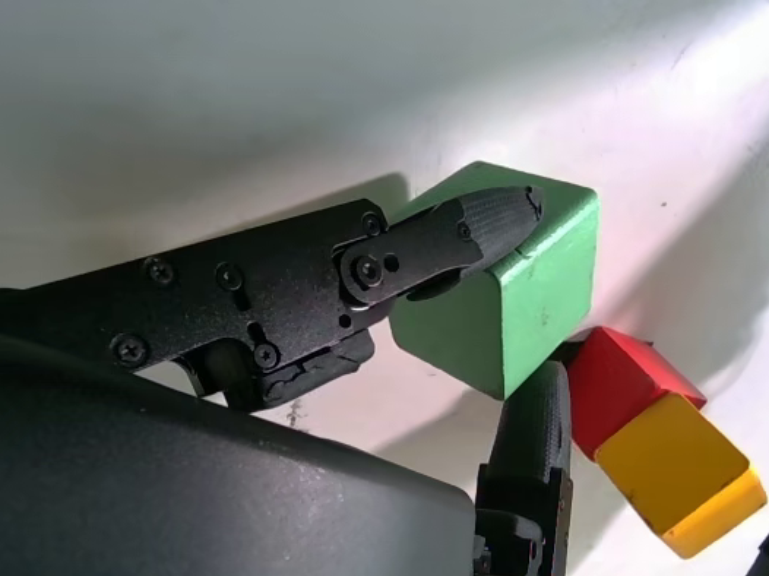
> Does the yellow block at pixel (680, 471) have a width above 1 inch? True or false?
true
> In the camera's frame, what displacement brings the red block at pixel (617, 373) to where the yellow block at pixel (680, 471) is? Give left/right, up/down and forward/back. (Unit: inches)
right by 0.6 inches, then down by 1.5 inches, then back by 1.2 inches
